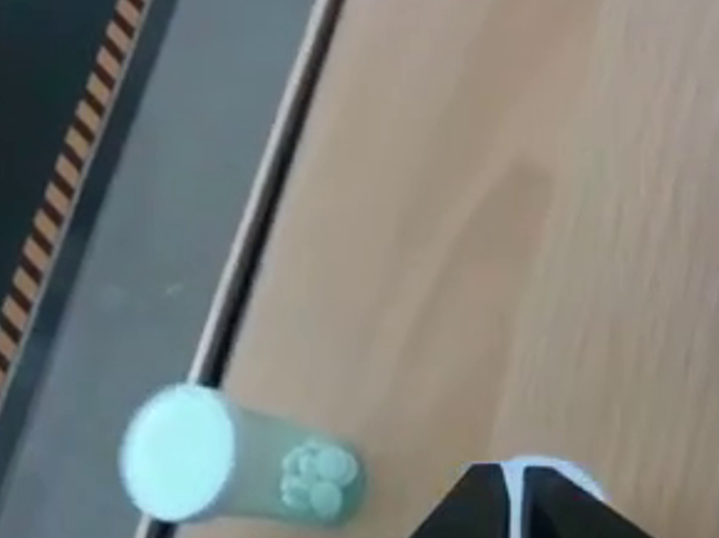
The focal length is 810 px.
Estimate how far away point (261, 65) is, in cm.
157.8
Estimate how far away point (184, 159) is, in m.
1.59
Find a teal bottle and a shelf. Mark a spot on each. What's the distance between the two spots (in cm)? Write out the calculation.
Teal bottle: at (236, 464), depth ≈ 15.6 cm
Shelf: at (635, 278), depth ≈ 19.7 cm
Gap in the image plane ≈ 9.6 cm
Depth gap = 19.7 - 15.6 = 4.1 cm
Straight-line distance = √(gap in the image plane² + depth gap²) = √(9.6² + 4.1²) = 10.4 cm
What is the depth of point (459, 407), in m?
0.20
